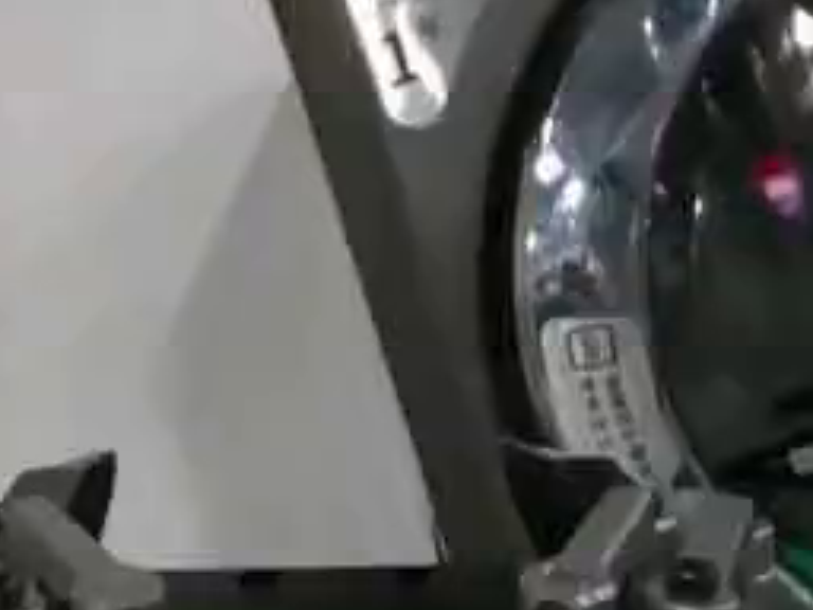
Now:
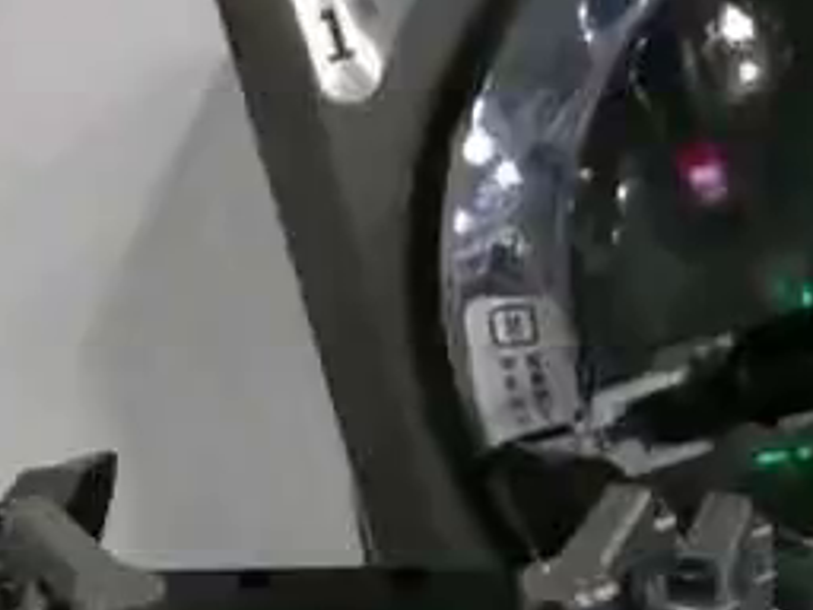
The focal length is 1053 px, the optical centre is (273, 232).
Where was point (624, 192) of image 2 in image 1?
[700, 206]
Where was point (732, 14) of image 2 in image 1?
[805, 20]
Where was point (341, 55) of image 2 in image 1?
[405, 79]
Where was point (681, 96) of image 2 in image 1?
[754, 107]
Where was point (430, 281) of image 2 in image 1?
[504, 303]
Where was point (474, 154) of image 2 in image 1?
[544, 173]
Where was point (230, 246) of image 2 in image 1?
[298, 269]
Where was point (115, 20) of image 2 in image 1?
[179, 49]
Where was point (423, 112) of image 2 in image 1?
[491, 133]
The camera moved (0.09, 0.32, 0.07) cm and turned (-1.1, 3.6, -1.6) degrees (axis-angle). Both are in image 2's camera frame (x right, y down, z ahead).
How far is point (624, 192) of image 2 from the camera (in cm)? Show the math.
In image 1: (700, 206)
Lens distortion: small
Without the rotation = (700, 206) rotated by (1.1, -3.6, 1.6) degrees = (626, 197)
Parallax in y = 197 - 192 = 5 px, too small to triangulate
Depth ≈ 62.1 cm
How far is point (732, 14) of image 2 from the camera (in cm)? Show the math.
In image 1: (805, 20)
Lens distortion: small
Without the rotation = (805, 20) rotated by (1.1, -3.6, 1.6) degrees = (732, 19)
Parallax in y = 19 - 14 = 5 px, too small to triangulate
Depth ≈ 61.8 cm
